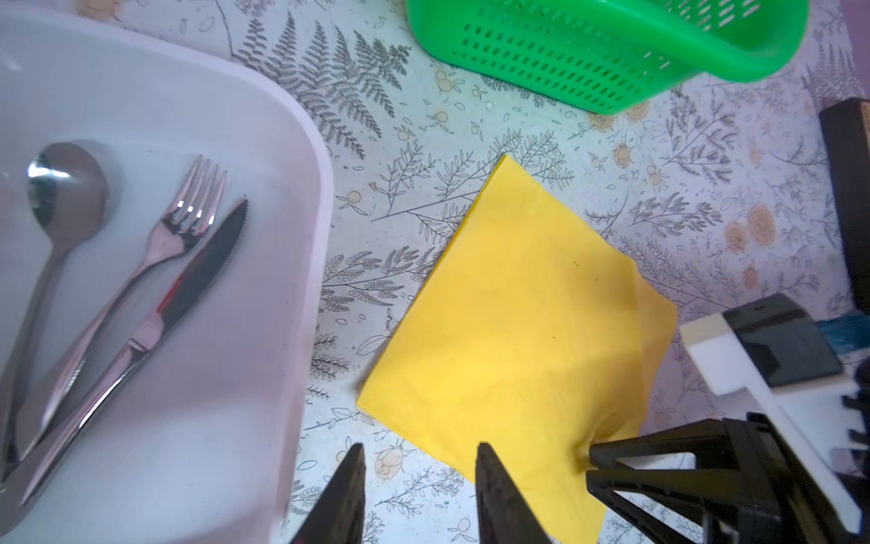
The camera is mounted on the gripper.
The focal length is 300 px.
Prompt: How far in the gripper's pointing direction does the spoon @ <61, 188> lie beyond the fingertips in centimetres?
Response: 9.4 centimetres

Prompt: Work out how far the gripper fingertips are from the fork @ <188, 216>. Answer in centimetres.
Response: 18.1 centimetres

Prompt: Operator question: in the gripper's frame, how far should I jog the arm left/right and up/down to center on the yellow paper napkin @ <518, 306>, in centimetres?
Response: Right 7.2 centimetres; down 2.5 centimetres

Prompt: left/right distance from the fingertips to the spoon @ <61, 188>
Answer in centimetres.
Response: Left 17.5 centimetres

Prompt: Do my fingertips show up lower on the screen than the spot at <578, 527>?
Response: No

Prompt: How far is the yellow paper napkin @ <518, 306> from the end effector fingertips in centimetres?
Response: 15.0 centimetres

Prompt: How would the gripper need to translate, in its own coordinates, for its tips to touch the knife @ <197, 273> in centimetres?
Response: Left 12.5 centimetres; up 1.6 centimetres; forward 9.6 centimetres

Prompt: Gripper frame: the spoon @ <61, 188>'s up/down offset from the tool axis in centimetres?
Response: Up 6.1 centimetres

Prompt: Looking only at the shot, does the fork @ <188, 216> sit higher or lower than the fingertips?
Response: Higher

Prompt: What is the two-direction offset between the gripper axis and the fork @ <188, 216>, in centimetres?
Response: Left 13.4 centimetres; up 4.2 centimetres

